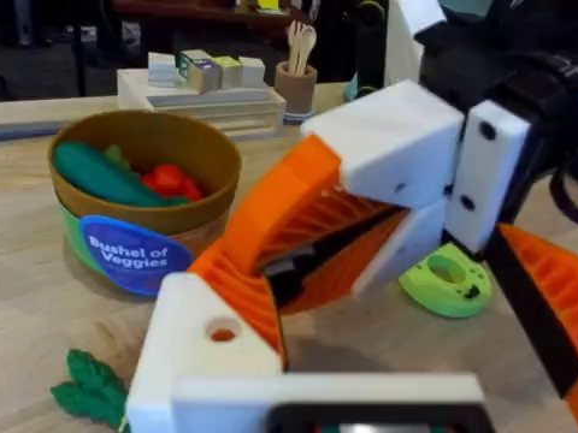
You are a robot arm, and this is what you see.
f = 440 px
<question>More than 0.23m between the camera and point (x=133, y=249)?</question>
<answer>yes</answer>
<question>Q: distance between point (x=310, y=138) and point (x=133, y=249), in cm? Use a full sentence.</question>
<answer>The distance separating point (x=310, y=138) and point (x=133, y=249) is roughly 19cm.</answer>
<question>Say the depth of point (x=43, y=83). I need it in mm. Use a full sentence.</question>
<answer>Point (x=43, y=83) is at a depth of 2388mm.</answer>
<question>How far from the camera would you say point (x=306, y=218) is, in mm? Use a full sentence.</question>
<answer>Point (x=306, y=218) lies at roughly 158mm from the camera.</answer>
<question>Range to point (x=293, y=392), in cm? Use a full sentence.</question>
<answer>Point (x=293, y=392) has a depth from the camera of 12cm.</answer>
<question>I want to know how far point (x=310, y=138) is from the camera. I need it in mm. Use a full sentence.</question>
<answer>The distance between the lens and point (x=310, y=138) is 154mm.</answer>
